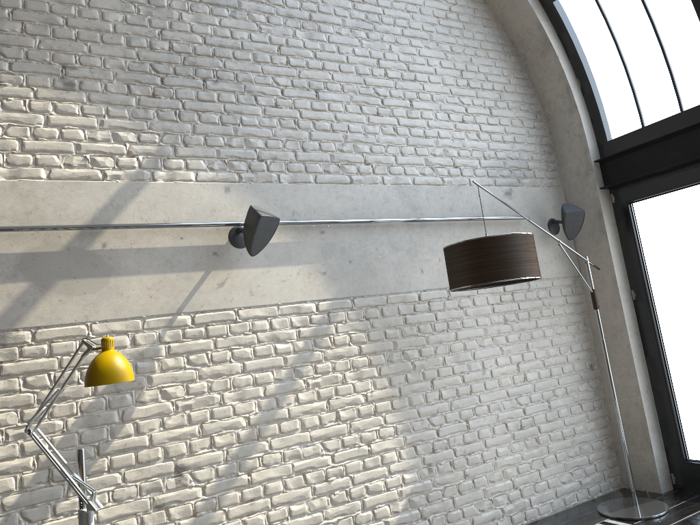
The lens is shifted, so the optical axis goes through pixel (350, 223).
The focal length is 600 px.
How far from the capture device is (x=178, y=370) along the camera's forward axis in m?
3.39

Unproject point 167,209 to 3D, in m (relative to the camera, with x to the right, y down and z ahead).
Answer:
(-1.07, -0.08, 3.56)

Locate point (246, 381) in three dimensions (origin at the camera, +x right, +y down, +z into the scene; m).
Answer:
(-0.61, 0.93, 3.56)

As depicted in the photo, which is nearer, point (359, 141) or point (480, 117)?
point (359, 141)

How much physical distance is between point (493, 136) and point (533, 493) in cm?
277

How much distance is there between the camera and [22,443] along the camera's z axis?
9.71 ft

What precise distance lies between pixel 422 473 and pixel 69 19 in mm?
3579

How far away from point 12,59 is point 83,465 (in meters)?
2.19

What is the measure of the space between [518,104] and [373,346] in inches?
103

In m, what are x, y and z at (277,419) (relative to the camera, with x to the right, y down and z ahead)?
(-0.43, 1.17, 3.60)

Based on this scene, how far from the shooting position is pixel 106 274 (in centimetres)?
332

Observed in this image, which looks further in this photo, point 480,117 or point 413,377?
point 480,117

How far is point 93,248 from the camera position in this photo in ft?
10.9

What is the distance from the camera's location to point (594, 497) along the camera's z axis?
15.4 feet

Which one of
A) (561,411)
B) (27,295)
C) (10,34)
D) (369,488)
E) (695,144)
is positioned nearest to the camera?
(27,295)

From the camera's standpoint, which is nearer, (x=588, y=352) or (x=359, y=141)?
(x=359, y=141)

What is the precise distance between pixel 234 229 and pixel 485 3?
3210mm

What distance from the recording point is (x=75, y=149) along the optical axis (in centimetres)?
339

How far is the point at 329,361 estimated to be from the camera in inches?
152

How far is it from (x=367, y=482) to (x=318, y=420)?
0.52m

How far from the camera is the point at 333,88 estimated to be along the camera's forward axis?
14.3 feet

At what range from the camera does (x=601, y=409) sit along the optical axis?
16.2 ft

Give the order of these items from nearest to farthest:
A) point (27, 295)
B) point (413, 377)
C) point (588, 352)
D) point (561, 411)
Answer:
1. point (27, 295)
2. point (413, 377)
3. point (561, 411)
4. point (588, 352)
